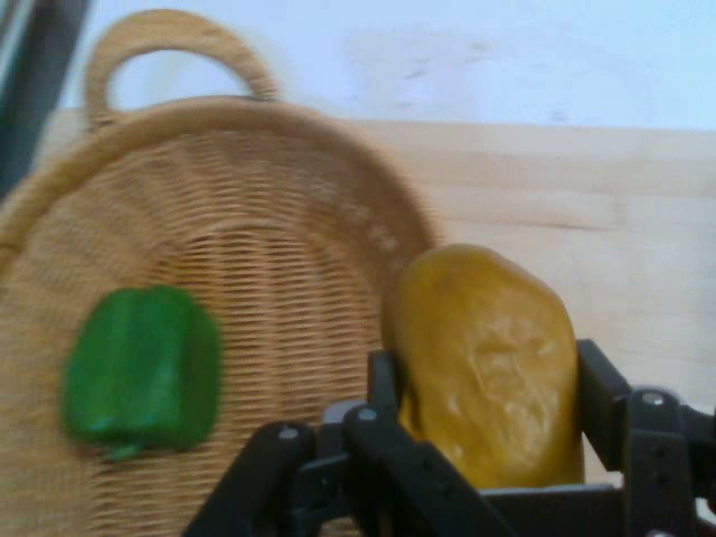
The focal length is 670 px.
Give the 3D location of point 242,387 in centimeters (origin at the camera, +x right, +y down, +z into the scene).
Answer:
(-6.5, 6.7, 38.0)

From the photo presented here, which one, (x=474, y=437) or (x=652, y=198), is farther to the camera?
(x=652, y=198)

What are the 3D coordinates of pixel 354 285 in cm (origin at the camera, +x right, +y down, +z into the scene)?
(-0.3, 1.1, 39.5)

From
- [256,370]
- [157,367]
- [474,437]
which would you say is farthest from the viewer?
[256,370]

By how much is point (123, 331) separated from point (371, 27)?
26.9cm

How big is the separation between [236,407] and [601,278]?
0.216 meters

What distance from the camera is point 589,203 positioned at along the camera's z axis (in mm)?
398

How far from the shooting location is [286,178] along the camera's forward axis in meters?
0.408

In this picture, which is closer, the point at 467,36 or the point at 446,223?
the point at 446,223

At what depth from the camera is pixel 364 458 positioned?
0.398ft

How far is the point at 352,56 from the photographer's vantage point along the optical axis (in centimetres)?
46.2

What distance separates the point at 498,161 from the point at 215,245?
181mm

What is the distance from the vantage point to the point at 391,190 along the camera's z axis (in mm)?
355

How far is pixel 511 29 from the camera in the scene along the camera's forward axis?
17.82 inches

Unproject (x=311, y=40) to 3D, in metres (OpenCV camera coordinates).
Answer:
(-0.033, -0.157, 0.471)

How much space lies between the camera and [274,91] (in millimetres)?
358

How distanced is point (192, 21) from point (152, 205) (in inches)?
4.70

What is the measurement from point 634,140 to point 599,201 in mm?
47

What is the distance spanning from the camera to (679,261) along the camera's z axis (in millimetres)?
379

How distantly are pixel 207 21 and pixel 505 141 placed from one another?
190 mm

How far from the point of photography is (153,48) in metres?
0.338

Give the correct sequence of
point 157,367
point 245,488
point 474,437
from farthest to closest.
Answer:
point 157,367
point 474,437
point 245,488

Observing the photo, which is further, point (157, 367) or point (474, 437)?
point (157, 367)
